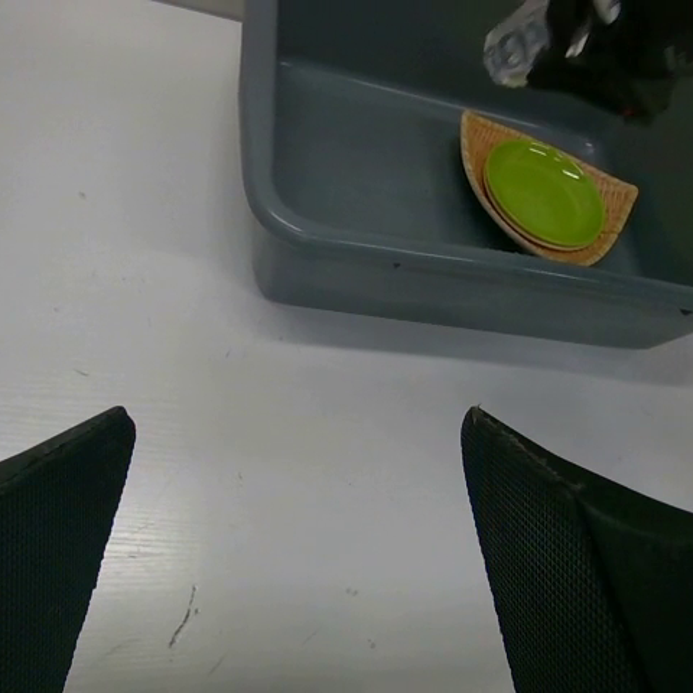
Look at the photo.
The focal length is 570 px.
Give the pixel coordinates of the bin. x=504, y=296
